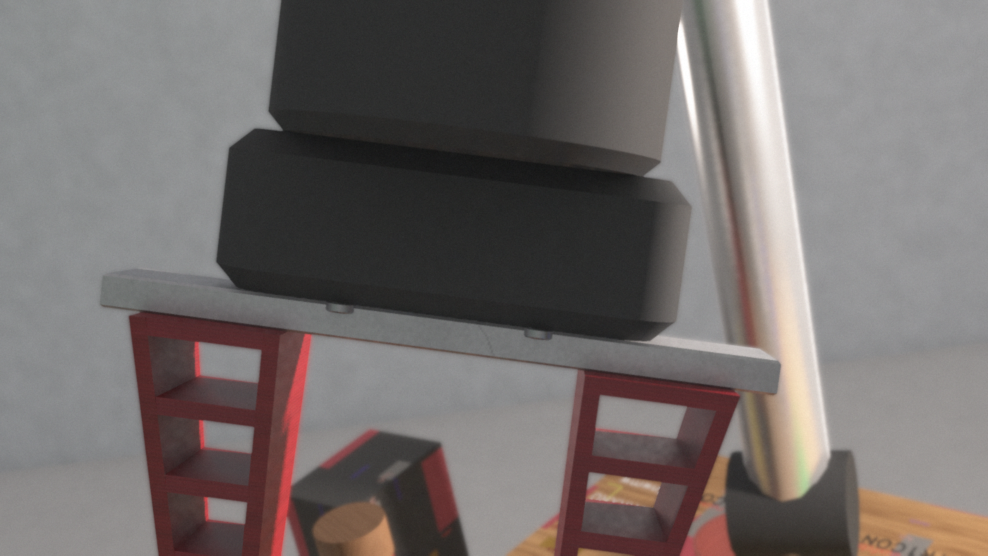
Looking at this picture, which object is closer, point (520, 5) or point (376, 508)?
point (520, 5)

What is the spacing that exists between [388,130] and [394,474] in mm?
642

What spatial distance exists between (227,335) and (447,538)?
2.188ft

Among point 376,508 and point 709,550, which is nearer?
point 376,508

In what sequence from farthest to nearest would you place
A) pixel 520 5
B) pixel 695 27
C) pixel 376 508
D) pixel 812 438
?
pixel 812 438 > pixel 695 27 > pixel 376 508 > pixel 520 5

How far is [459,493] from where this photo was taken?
9.097ft

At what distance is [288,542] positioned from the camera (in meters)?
2.725

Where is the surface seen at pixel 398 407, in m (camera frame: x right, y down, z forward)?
(-0.241, 0.326, 3.167)

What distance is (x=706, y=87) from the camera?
1.865 feet

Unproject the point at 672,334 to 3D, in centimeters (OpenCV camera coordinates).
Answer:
(42.8, 13.4, 300.7)

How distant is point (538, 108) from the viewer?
0.188 meters

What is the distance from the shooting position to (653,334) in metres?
0.215

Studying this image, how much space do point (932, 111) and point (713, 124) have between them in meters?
2.349

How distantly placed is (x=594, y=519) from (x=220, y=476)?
0.066 m

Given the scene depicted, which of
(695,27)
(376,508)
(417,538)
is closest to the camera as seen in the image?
(376,508)

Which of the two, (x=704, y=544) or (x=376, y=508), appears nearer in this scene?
(x=376, y=508)

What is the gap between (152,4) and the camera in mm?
2854

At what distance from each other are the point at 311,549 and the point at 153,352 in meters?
0.638

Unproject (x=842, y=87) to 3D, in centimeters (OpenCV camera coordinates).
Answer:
(76.3, -41.6, 274.6)

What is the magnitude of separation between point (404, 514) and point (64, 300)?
8.397ft

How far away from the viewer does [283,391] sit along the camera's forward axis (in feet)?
0.715

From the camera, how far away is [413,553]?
828 millimetres

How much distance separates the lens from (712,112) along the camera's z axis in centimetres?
57.3
